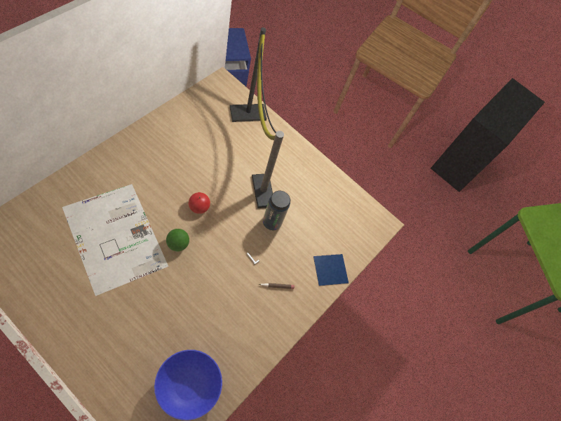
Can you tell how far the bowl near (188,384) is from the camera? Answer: 122 cm
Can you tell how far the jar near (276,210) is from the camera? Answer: 135 cm
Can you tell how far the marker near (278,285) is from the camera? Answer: 138 cm
